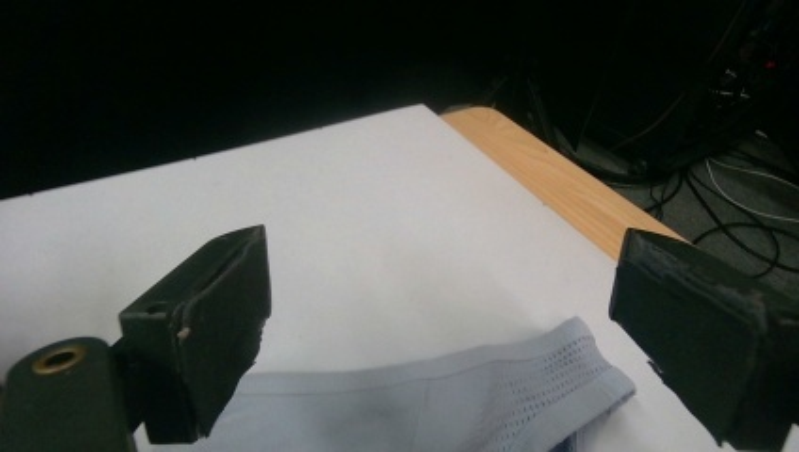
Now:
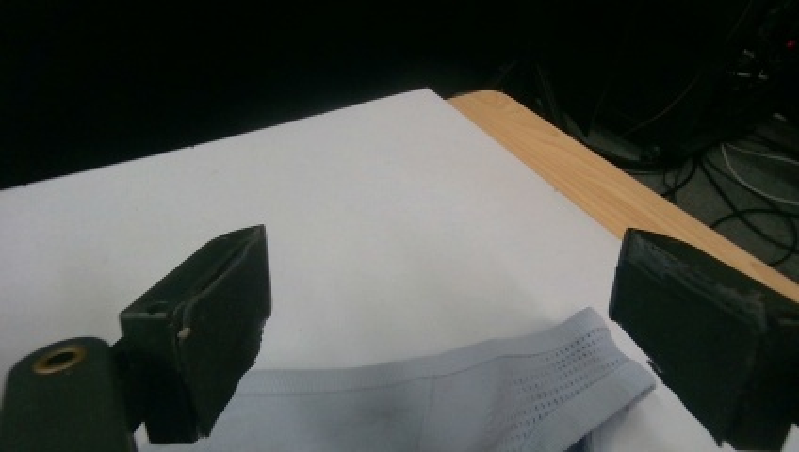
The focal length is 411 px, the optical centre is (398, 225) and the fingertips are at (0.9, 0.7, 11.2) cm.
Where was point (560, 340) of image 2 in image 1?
[548, 347]
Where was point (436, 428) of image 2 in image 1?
[431, 427]
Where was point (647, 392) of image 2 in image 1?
[627, 397]
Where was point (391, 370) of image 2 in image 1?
[388, 372]
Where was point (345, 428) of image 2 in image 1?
[346, 426]
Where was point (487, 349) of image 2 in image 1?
[479, 354]
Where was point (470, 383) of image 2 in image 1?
[463, 385]
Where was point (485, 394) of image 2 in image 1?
[477, 396]
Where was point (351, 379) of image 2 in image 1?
[350, 380]
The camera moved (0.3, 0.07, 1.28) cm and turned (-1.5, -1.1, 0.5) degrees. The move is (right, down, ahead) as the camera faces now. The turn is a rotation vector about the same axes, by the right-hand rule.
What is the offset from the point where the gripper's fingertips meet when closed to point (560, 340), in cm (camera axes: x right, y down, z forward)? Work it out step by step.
In image 1: (548, 347)
Lens distortion: small
With the camera's turn undone = (548, 347) rotated by (1.5, 1.1, -0.5) degrees = (557, 335)
Parallax in y = 335 - 340 = -5 px, too small to triangulate
Depth by eye ≈ 20.6 cm
Right of the camera = (x - centre x) * depth / focal length = (560 - 398) * 20.6 / 411 = 8.1 cm
Down from the camera = (y - centre y) * depth / focal length = (340 - 225) * 20.6 / 411 = 5.8 cm
Offset = (right, down, depth) - fingertips = (8.1, 5.8, 20.6) - (0.9, 0.7, 11.2) = (7.2, 5.1, 9.4) cm
Between the fingers? no
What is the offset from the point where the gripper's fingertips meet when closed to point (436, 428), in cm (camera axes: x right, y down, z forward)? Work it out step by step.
In image 1: (431, 427)
Lens distortion: small
With the camera's turn undone = (431, 427) rotated by (1.5, 1.1, -0.5) degrees = (440, 414)
Parallax in y = 414 - 428 = -14 px
Pixels from centre = 414 - 225 = 189 px
Depth = (focal length * move down - pixels from centre * move ahead) / parallax = (411 * 0.07 - 189 * 1.28) / (-14) = (28.77 - 241.92) / (-14) = -213.15 / (-14) = 15.2 cm
Right of the camera = (x - centre x) * depth / focal length = (436 - 398) * 15.2 / 411 = 1.4 cm
Down from the camera = (y - centre y) * depth / focal length = (428 - 225) * 15.2 / 411 = 7.5 cm
Offset = (right, down, depth) - fingertips = (1.4, 7.5, 15.2) - (0.9, 0.7, 11.2) = (0.5, 6.8, 4.0) cm
Between the fingers? no
